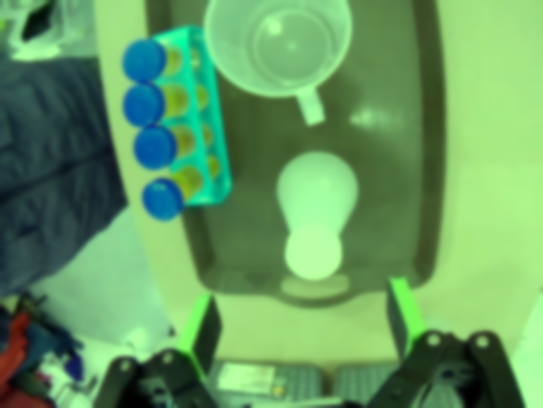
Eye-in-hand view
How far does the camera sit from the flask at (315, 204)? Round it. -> 0.23 meters.
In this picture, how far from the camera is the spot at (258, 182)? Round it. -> I'd estimate 0.34 meters.
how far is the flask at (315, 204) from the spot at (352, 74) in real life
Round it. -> Best guess: 0.15 meters.
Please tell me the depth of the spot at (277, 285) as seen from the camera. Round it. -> 0.37 meters or so.
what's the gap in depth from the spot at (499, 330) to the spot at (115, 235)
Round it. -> I'd say 1.20 meters.
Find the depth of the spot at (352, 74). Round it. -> The spot at (352, 74) sits about 0.28 meters away.
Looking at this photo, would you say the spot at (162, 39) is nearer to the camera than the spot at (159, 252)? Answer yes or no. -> Yes.
